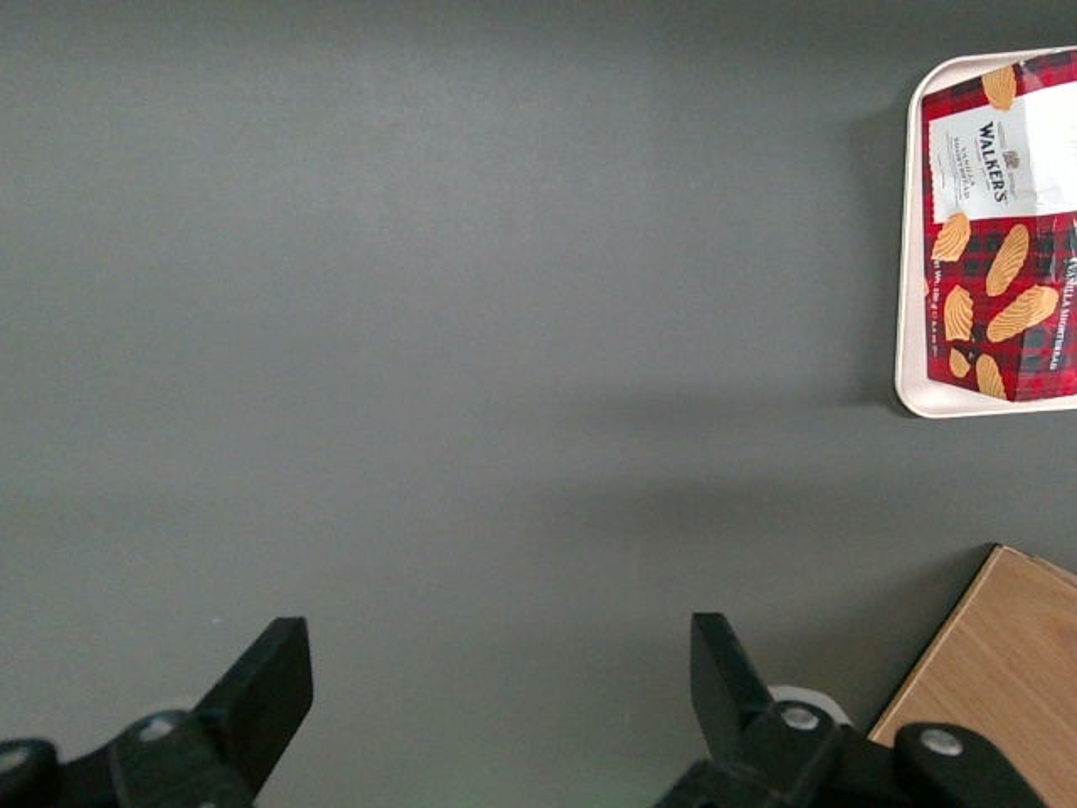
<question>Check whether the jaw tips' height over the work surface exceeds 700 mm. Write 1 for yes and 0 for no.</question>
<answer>0</answer>
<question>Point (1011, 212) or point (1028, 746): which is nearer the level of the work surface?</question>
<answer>Point (1011, 212) is lower.</answer>
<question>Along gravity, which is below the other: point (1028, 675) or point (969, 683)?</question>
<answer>Point (969, 683) is lower.</answer>
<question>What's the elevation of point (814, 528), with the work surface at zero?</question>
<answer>Its height is 0 mm.</answer>
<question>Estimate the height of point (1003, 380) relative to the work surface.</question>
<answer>It's 85 mm up.</answer>
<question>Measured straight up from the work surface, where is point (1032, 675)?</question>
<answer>Its height is 98 mm.</answer>
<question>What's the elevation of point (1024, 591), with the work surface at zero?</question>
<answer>It's 51 mm up.</answer>
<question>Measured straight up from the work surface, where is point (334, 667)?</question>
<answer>It's 0 mm up.</answer>
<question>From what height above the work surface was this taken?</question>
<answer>The camera is at 519 mm.</answer>
